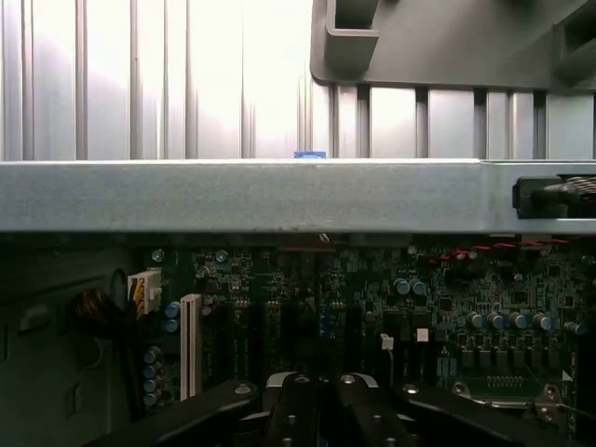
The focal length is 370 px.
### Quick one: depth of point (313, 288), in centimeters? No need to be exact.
23 centimeters

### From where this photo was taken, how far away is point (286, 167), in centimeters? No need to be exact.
8 centimeters

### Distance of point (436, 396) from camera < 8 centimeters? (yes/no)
no

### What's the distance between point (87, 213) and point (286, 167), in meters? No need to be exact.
0.05 meters

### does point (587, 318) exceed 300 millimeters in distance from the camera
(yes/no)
no

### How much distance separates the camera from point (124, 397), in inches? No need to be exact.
9 inches

